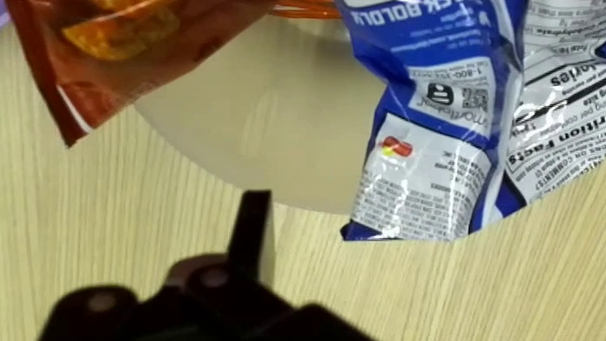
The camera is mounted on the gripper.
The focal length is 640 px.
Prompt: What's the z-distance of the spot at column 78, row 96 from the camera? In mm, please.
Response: ~195 millimeters

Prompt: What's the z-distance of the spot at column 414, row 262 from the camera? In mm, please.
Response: ~357 millimeters

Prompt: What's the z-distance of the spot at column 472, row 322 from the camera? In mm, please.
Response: ~372 millimeters

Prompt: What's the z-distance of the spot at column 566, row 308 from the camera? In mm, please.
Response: ~365 millimeters

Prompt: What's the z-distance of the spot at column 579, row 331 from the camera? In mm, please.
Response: ~371 millimeters

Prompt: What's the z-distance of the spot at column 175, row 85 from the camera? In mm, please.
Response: ~257 millimeters

